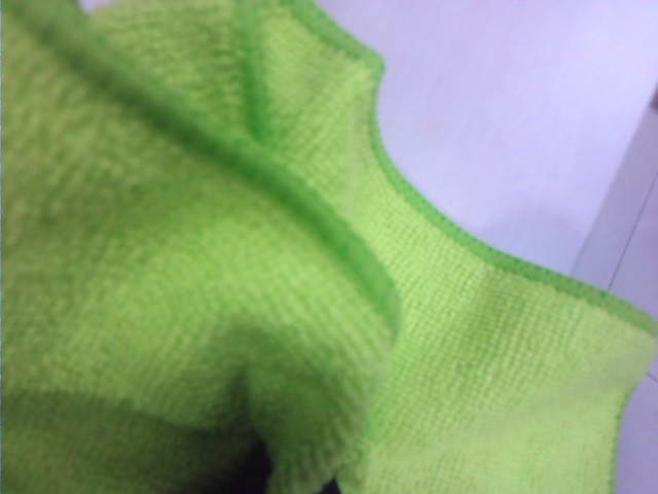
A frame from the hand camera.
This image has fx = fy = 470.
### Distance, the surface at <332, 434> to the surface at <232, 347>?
Approx. 2.5 centimeters

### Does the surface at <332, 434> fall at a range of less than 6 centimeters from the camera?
No

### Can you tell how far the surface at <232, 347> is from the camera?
Approx. 8.7 centimeters

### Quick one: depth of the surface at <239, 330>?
Approx. 8.6 centimeters

